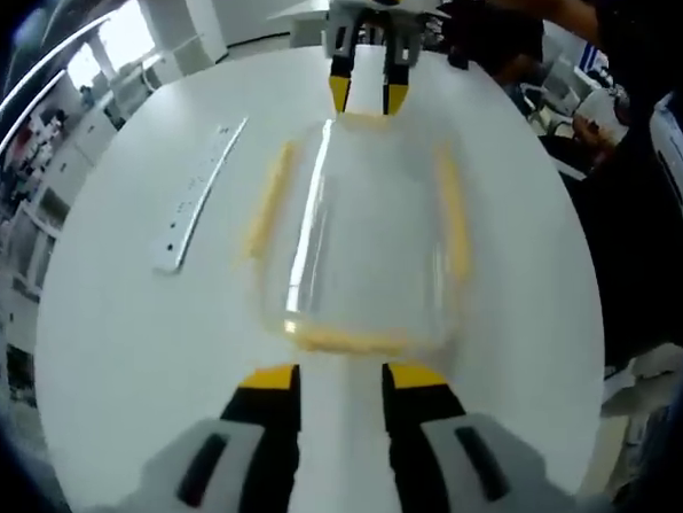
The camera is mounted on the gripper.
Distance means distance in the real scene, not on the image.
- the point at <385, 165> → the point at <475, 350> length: 24 cm
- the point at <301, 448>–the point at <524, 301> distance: 27 cm
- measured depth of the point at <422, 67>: 44 cm
